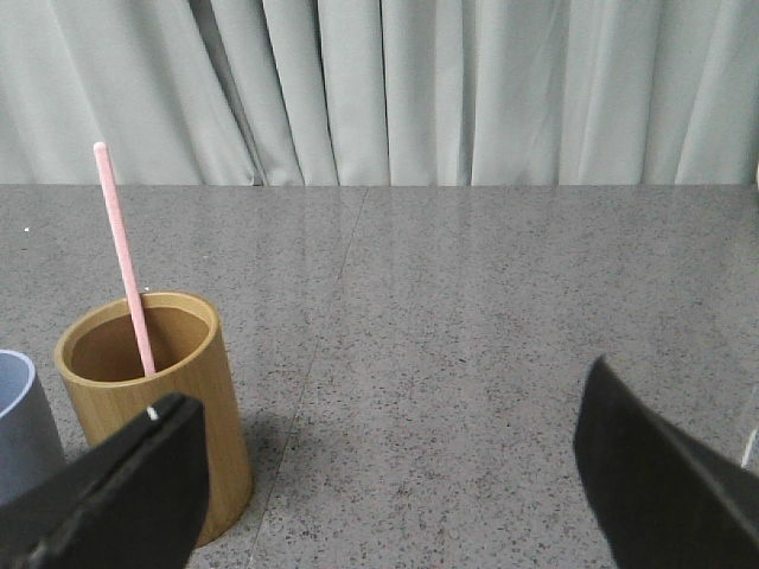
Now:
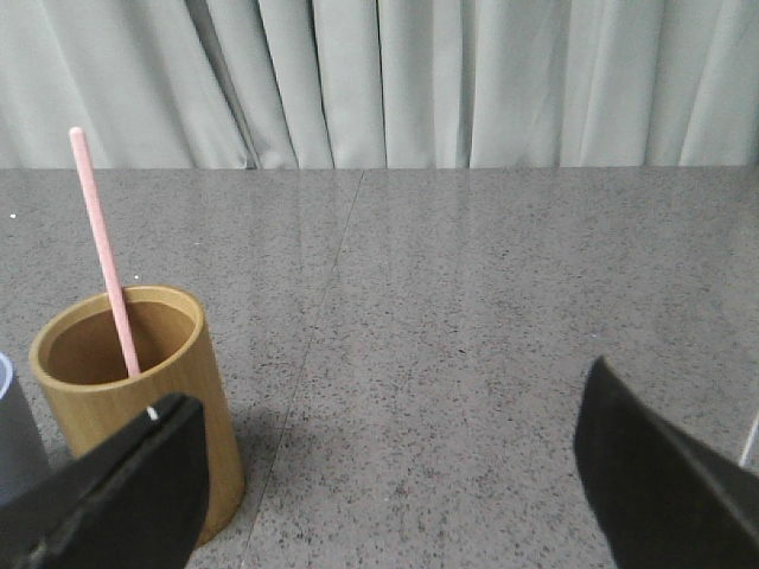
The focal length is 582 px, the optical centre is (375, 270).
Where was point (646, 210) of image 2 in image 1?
[642, 226]
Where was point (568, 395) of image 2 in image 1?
[565, 402]
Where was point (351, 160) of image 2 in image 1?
[356, 178]
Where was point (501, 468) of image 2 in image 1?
[499, 471]
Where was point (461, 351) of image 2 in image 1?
[462, 360]
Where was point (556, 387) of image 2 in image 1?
[553, 394]
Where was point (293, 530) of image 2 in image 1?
[299, 527]
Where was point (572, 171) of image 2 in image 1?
[570, 189]
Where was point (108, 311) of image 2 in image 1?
[127, 315]
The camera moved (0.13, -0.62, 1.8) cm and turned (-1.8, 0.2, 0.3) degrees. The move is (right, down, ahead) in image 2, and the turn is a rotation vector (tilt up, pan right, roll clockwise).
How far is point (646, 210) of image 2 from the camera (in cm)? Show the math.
Same point in image 1: (642, 226)
Lens distortion: small
Without the rotation = (642, 226) rotated by (1.8, -0.2, -0.3) degrees = (640, 206)
Disparity in x = 640 − 646 = -6 px, too small to triangulate
Depth by eye ≈ 63.8 cm
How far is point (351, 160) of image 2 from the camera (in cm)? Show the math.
Same point in image 1: (356, 178)
Lens distortion: small
Without the rotation = (356, 178) rotated by (1.8, -0.2, -0.3) degrees = (353, 159)
Disparity in x = 353 − 351 = 2 px, too small to triangulate
Depth by eye ≈ 77.0 cm
